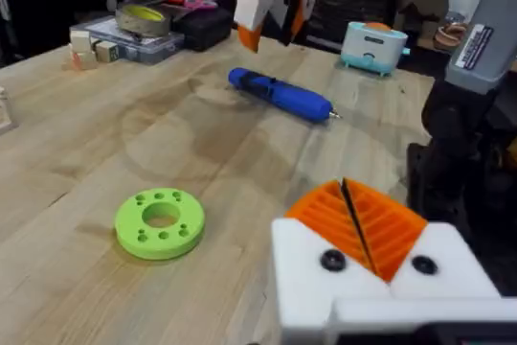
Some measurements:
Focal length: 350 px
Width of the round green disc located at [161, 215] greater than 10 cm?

No

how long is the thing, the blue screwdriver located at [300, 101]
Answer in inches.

8.5

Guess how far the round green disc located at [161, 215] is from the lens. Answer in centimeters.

37.6

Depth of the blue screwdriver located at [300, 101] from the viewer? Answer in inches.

22.9

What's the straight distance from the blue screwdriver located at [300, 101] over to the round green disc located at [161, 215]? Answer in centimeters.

31.7

